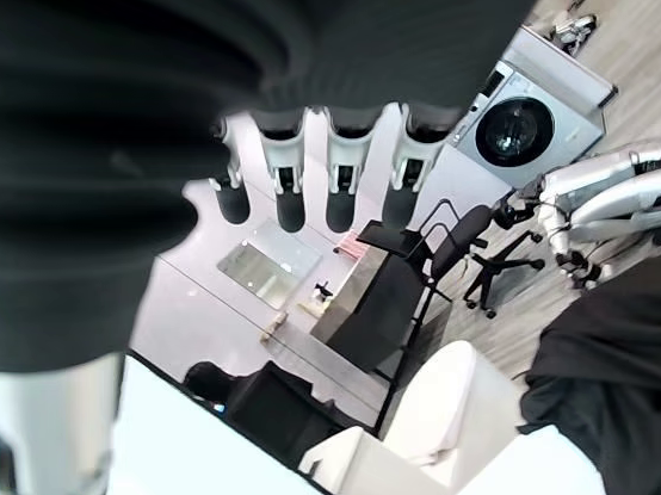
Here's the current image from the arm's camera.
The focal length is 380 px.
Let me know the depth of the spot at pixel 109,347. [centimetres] approximately 7.9 centimetres
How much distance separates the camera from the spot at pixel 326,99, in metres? approximately 0.080 metres
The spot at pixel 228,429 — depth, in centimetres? approximately 42.7 centimetres
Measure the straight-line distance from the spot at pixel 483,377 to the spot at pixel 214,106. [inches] approximately 42.8 inches
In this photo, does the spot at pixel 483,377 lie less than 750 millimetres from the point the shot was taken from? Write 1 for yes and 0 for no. 0
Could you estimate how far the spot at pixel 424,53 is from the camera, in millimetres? approximately 75 millimetres
